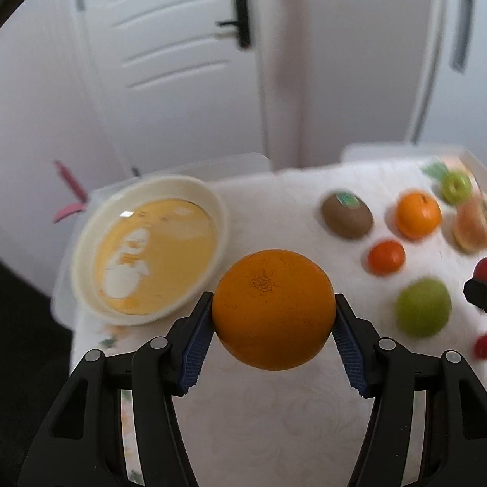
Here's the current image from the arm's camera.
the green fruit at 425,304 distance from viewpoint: 6.2 in
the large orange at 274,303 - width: 2.0 in
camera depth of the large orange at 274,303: 3.4 in
